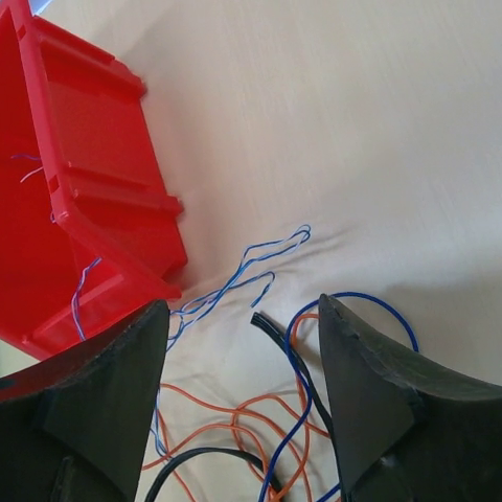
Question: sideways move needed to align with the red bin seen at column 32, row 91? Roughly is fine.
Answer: Left: 4 inches

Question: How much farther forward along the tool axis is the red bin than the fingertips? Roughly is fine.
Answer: About 4 inches

